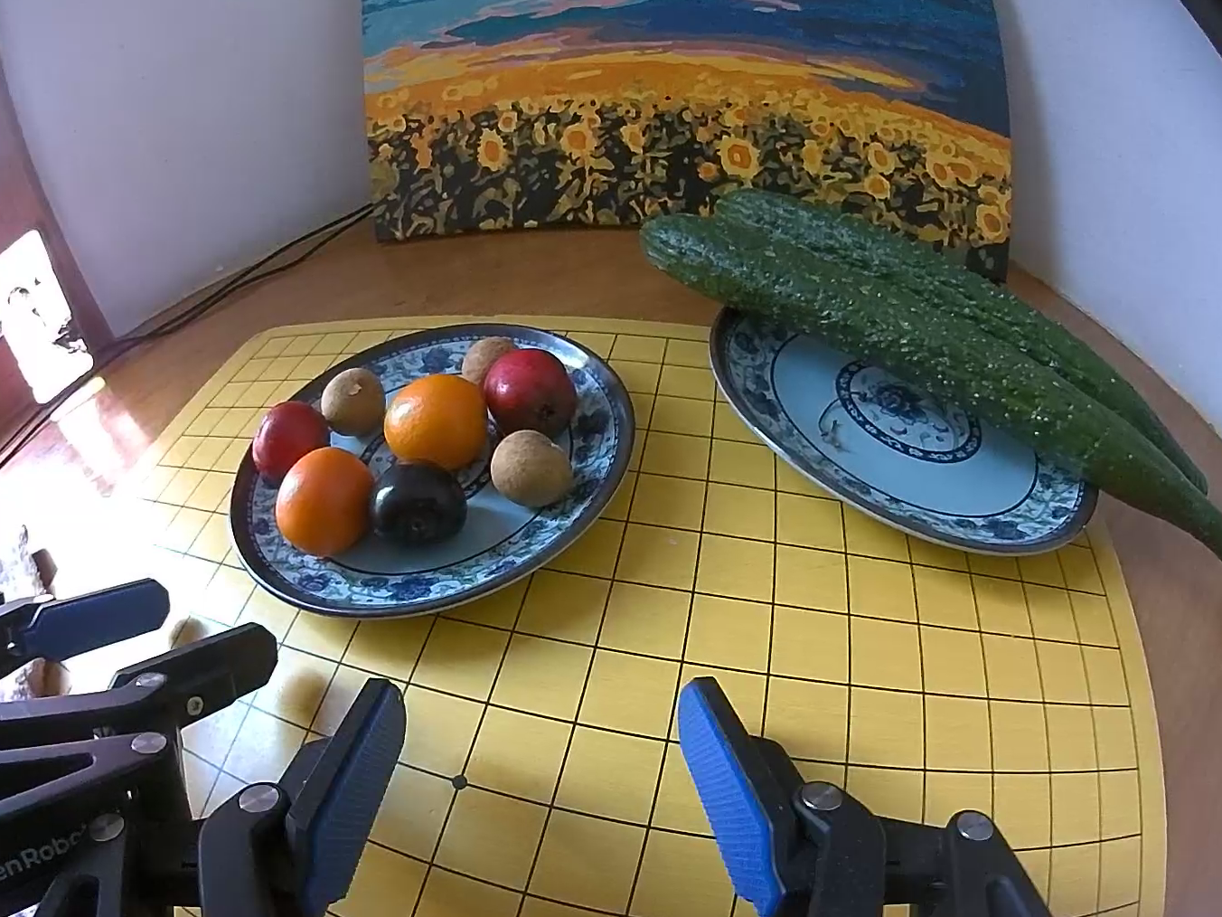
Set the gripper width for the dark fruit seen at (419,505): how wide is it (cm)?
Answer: 2.7 cm
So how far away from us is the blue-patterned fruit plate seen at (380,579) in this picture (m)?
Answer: About 0.164 m from the camera.
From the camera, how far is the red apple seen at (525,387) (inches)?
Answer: 6.9 in.
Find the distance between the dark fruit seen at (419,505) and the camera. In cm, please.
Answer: Around 15.5 cm.
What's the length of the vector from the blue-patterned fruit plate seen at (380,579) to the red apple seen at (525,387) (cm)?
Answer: Estimated: 7.6 cm.
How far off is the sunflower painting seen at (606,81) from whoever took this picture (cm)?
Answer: I'd say 28.0 cm.
